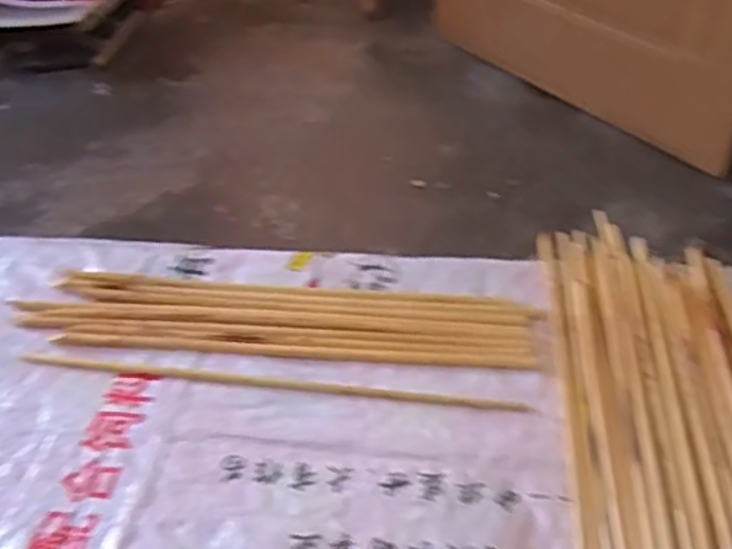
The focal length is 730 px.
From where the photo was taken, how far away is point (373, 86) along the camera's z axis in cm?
147.3

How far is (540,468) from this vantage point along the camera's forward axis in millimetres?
561

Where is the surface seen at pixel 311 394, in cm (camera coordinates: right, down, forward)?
(-4.6, 10.3, 62.8)

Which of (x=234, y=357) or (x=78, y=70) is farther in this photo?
(x=78, y=70)

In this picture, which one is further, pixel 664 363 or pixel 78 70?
pixel 78 70

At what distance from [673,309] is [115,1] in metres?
1.427

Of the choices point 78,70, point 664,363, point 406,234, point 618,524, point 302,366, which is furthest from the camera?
point 78,70

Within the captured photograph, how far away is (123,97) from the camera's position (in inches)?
63.23

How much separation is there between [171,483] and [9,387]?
19.2cm

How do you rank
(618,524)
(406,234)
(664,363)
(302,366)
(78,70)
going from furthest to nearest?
(78,70), (406,234), (302,366), (664,363), (618,524)

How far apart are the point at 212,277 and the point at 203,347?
0.295ft

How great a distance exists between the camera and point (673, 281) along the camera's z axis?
2.162 ft

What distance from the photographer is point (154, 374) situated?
661mm

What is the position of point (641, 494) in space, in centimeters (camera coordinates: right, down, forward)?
(20.2, 16.1, 52.4)

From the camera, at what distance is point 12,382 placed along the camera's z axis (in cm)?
66.4

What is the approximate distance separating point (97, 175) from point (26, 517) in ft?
2.926

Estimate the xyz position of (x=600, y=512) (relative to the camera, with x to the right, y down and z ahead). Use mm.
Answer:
(171, 173, 522)

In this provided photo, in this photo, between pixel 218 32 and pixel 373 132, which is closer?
pixel 373 132

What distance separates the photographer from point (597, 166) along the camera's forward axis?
1.276 metres

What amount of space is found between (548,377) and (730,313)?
17.8cm

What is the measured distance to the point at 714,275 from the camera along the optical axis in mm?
671

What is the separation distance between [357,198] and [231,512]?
0.781 meters

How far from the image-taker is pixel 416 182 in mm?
1290
